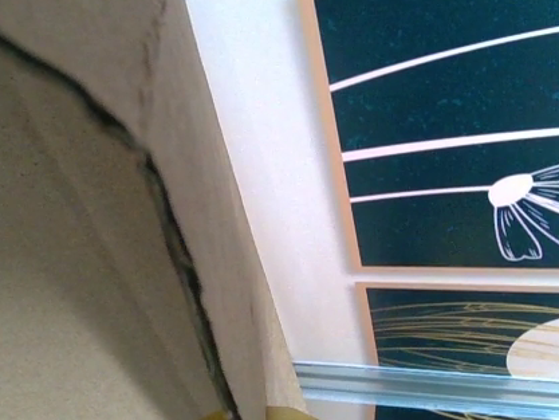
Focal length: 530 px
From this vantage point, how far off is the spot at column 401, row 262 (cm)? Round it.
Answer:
56 centimeters
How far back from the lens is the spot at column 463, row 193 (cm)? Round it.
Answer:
47 centimeters
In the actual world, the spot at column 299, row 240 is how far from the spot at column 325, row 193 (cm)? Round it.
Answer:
8 centimeters
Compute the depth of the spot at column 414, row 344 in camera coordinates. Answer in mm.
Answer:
692 millimeters
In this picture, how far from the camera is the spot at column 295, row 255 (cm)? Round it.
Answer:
58 centimeters
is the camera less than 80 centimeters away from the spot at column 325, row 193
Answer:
Yep
